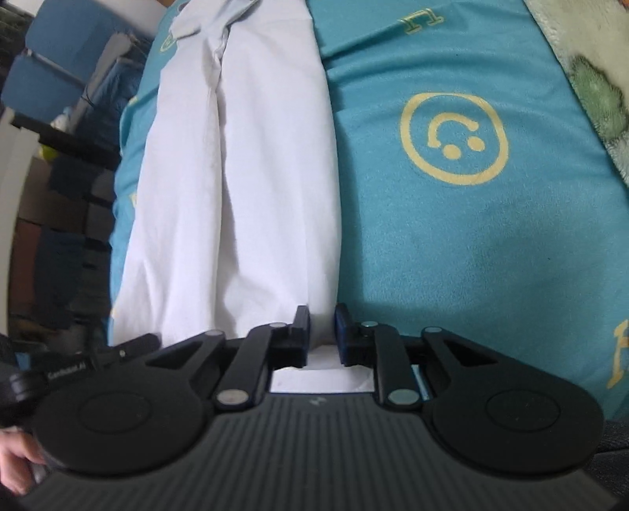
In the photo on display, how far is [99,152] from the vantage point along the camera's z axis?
2.278ft

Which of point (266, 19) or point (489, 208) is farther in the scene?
point (266, 19)

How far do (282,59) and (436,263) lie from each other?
0.225 m

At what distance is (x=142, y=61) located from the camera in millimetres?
759

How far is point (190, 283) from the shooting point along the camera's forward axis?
0.216 m

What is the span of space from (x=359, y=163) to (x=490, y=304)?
5.01 inches

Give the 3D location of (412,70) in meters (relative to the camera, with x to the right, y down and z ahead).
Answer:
(0.074, -0.140, 0.196)

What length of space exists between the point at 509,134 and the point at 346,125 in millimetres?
120

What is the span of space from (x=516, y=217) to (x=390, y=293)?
0.309 feet

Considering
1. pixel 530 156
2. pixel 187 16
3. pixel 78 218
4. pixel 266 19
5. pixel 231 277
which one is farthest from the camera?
pixel 78 218

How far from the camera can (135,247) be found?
10.50 inches

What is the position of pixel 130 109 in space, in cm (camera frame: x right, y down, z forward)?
(-36.3, -26.1, 42.9)

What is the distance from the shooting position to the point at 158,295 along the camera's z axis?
23.2 centimetres

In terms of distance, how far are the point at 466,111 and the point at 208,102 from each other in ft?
0.811

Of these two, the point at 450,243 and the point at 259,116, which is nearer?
the point at 450,243

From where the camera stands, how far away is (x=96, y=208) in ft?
4.548

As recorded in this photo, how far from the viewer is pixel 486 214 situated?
159mm

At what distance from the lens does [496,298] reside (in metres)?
0.149

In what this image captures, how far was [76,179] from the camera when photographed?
0.955 m

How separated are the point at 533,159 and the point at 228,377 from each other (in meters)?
0.206

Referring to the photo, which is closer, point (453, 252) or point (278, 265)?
point (453, 252)

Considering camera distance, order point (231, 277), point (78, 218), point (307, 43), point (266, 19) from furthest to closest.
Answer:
point (78, 218) → point (266, 19) → point (307, 43) → point (231, 277)

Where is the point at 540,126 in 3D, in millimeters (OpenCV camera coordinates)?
(154, -83, 149)
